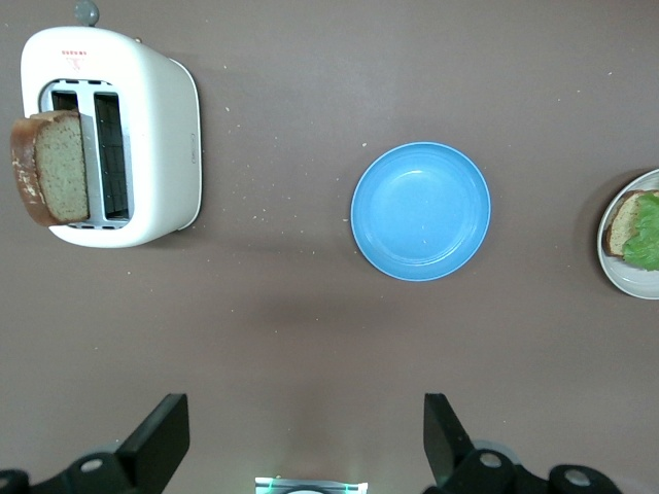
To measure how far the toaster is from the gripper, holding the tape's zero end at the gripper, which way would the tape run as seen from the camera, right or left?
left
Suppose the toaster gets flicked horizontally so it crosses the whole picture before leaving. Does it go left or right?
right
